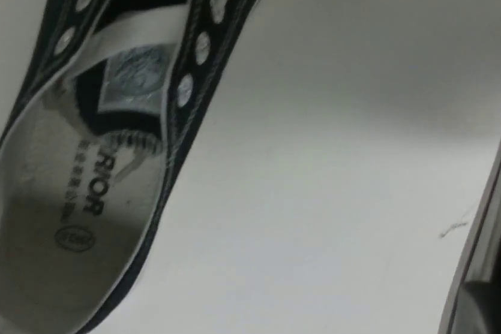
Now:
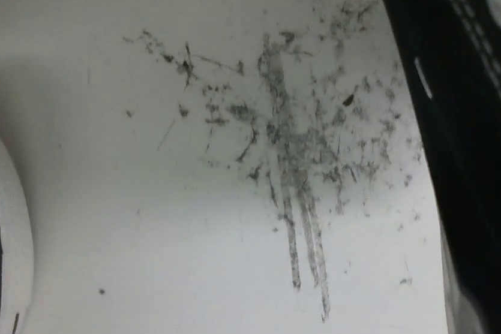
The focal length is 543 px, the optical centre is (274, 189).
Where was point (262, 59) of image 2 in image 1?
out of view
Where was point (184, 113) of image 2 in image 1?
out of view
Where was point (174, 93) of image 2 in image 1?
out of view
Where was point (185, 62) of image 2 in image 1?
out of view
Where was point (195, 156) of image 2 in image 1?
out of view
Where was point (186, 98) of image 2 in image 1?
out of view
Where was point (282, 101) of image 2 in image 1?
out of view
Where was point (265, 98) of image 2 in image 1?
out of view
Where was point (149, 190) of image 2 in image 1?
out of view
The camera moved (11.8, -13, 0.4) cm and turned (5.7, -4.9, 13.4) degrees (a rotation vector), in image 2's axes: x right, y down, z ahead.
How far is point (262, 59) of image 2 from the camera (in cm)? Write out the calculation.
Match in image 1: out of view, so can't triangulate
Depth ~ 29.6 cm
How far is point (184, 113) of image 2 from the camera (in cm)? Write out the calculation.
Match in image 1: out of view, so can't triangulate
Depth ~ 29.1 cm
